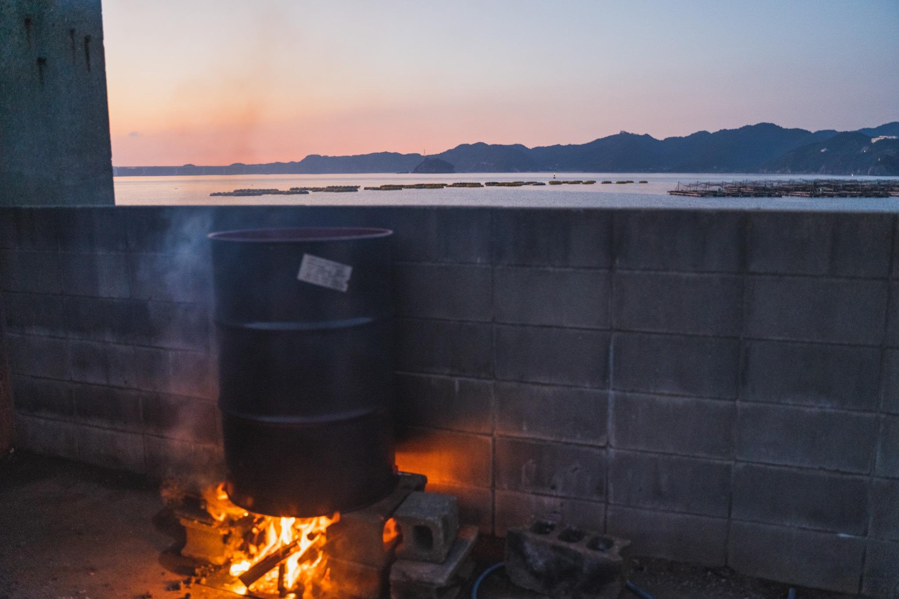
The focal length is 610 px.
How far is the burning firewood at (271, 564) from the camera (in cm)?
276.6
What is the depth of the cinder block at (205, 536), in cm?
311.3
